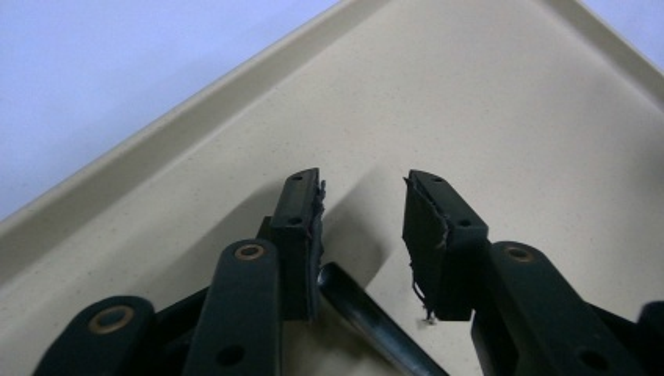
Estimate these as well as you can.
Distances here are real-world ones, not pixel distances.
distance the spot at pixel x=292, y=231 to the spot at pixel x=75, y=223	6.2 cm
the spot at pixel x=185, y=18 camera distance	12.8 cm
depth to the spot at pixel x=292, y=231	7.1 cm
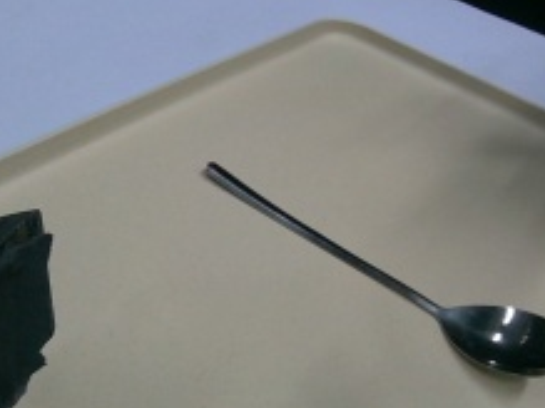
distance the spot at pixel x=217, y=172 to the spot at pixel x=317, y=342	10.7 cm
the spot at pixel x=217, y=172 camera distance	28.1 cm
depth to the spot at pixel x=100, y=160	27.3 cm
